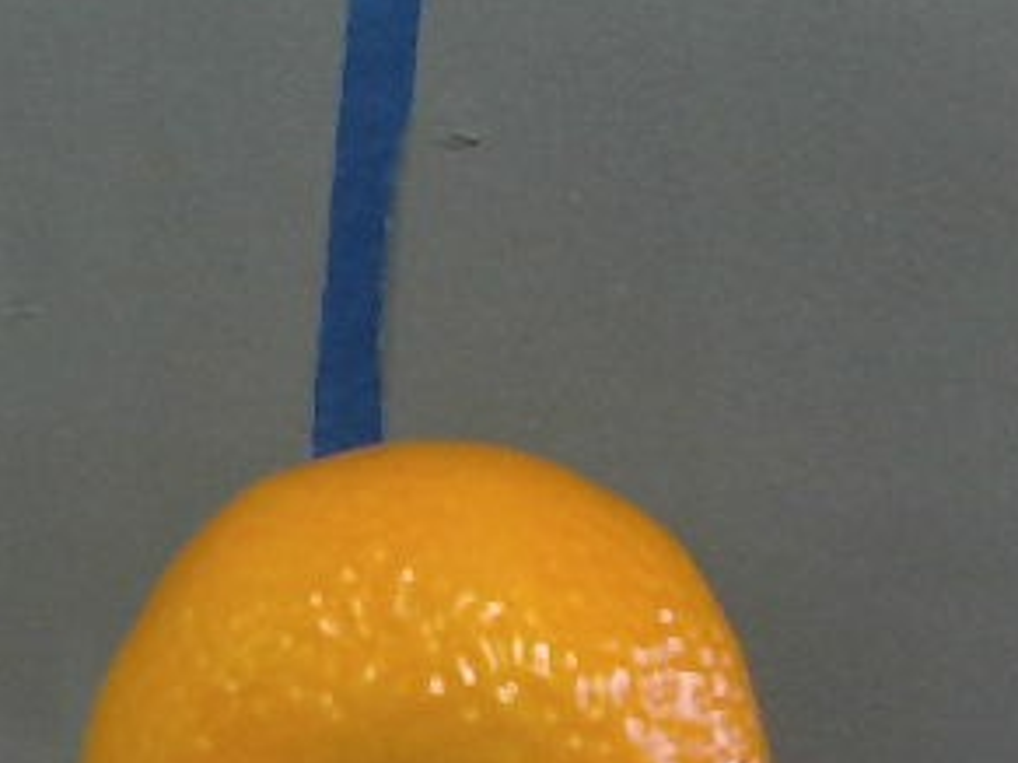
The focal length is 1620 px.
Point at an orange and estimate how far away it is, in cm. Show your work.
Location: (428, 743)
Opposite edges: (92, 731), (760, 731)
Size in pixels = 760 − 92 = 668 px
Physical size ≈ 6.9 cm
Depth = focal length × physical size / size in pixels = 1620 × 6.9 / 668 = 16.7 cm
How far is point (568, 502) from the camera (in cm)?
17.5
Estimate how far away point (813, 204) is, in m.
0.210
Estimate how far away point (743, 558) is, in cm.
20.7
